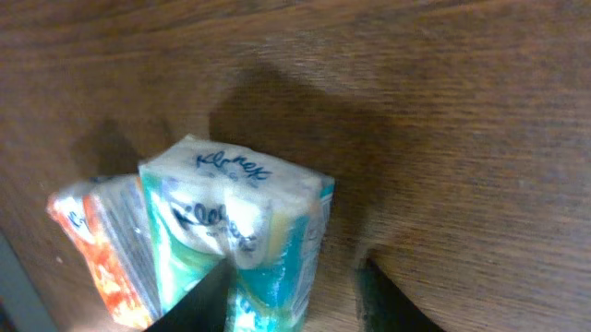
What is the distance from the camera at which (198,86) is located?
0.102 meters

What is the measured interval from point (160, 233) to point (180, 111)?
0.045 metres

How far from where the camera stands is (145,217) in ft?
0.400

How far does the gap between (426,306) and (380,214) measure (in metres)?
0.034

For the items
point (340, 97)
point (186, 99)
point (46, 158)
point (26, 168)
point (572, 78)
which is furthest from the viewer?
point (26, 168)

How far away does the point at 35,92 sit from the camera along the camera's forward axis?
0.510ft

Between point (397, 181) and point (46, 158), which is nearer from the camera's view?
point (397, 181)

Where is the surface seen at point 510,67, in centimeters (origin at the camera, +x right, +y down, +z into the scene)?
(4.5, -2.0, 6.2)

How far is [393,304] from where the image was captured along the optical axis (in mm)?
64

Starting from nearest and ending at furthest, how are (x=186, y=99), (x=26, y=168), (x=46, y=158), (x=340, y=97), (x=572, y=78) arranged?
(x=572, y=78)
(x=340, y=97)
(x=186, y=99)
(x=46, y=158)
(x=26, y=168)

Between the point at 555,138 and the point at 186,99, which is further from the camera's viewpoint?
the point at 186,99

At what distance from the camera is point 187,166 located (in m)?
0.083

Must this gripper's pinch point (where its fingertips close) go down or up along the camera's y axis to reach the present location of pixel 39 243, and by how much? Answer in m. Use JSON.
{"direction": "down", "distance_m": 0.030}

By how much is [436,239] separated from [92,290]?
24.9 centimetres

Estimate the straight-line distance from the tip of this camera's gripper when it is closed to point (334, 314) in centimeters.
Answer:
3.2

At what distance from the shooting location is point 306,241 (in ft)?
0.255

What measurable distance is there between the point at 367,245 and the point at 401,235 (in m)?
0.011

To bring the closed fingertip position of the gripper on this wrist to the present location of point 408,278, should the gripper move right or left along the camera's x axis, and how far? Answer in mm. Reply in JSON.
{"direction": "right", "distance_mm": 36}

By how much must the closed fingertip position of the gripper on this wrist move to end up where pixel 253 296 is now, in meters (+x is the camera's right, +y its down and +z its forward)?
(-0.011, 0.003, -0.010)

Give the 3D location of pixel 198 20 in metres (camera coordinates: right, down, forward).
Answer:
(-0.029, -0.045, 0.093)

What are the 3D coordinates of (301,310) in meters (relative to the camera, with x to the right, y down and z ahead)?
(0.003, 0.046, 0.095)

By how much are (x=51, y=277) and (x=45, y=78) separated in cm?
20.2

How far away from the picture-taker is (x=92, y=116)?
0.139m

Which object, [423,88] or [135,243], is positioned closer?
[423,88]

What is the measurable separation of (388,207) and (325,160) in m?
0.023

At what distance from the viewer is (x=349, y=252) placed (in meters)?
0.098

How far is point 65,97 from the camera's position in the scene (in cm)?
14.4
